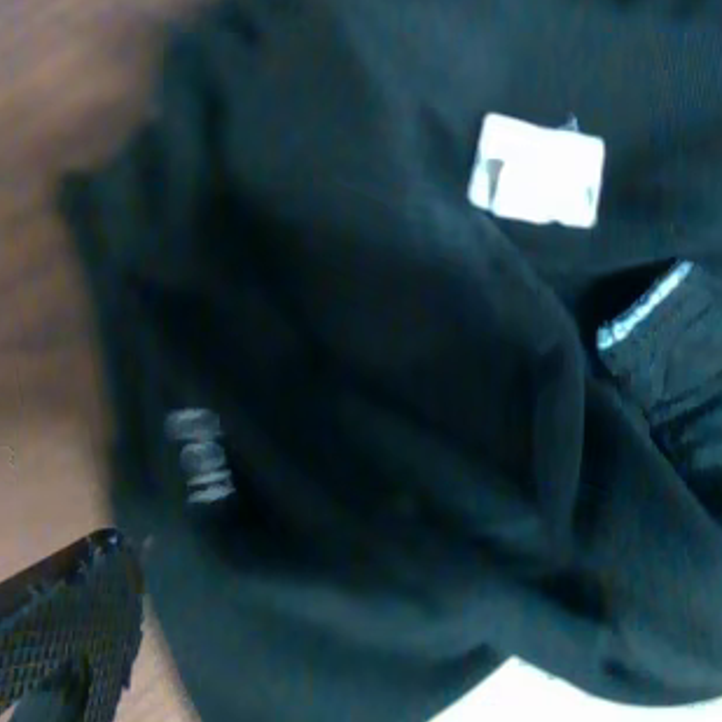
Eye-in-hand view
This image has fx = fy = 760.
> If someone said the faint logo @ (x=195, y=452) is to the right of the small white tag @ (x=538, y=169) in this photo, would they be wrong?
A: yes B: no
A: yes
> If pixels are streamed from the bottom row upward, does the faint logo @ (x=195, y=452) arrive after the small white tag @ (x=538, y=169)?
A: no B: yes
A: no
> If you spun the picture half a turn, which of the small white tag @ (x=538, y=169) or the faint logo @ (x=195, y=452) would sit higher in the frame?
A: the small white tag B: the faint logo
B: the faint logo
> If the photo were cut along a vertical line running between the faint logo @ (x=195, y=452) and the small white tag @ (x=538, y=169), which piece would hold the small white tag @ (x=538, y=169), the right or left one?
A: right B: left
A: right
